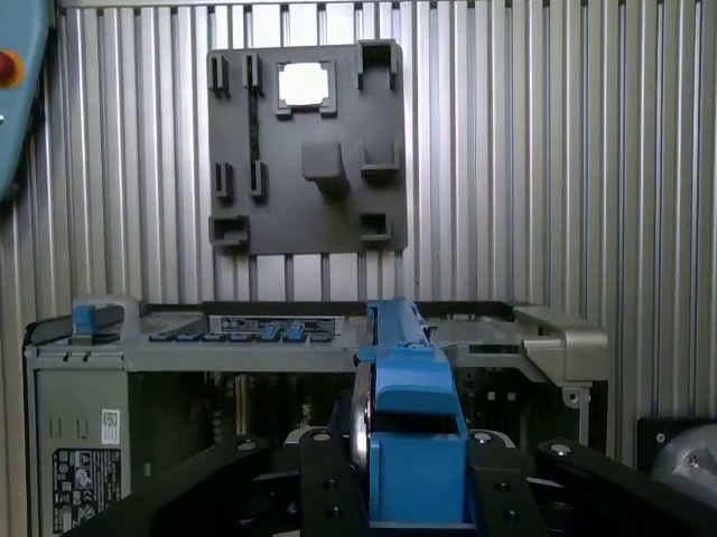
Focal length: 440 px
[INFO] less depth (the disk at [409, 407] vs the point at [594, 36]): The disk at [409, 407].
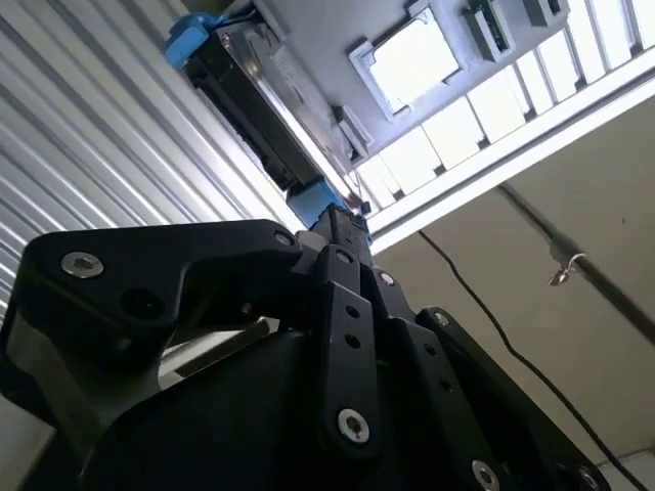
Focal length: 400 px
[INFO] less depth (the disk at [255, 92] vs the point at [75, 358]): The point at [75, 358].
